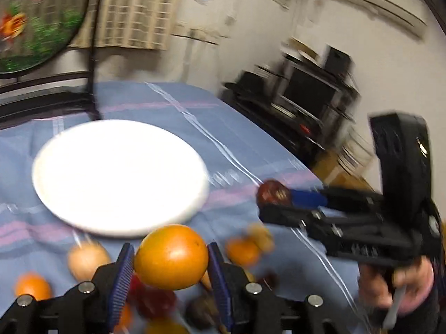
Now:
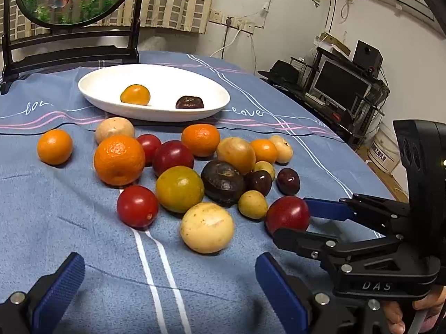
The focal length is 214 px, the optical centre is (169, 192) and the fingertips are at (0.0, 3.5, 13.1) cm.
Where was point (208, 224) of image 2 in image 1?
out of view
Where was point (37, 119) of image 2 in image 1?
out of view
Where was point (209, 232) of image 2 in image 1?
out of view
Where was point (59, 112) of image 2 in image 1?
[20, 226]
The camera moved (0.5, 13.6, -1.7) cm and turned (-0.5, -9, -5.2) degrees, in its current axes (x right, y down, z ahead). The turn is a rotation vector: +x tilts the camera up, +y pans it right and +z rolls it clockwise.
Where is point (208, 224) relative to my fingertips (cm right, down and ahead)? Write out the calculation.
In image 1: out of view, so can't triangulate
Estimated depth ≈ 13.9 cm
Right of the camera = (x - centre x) × depth / focal length = (208 - 169) × 13.9 / 214 = 2.5 cm
Down from the camera = (y - centre y) × depth / focal length = (224 - 192) × 13.9 / 214 = 2.1 cm
From the fingertips = (right, down, depth) - fingertips = (2.5, 2.1, 13.9) - (0.0, 3.5, 13.1) = (2.5, -1.4, 0.8) cm
Is that point where the fingertips would close? maybe
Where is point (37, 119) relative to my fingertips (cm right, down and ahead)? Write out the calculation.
In image 1: out of view, so can't triangulate
Estimated depth ≈ 25.4 cm
Right of the camera ≈ -19.1 cm
Down from the camera ≈ -10.7 cm
From the fingertips = (right, down, depth) - fingertips = (-19.1, -10.7, 25.4) - (0.0, 3.5, 13.1) = (-19.1, -14.2, 12.3) cm
Is that point where the fingertips would close? no
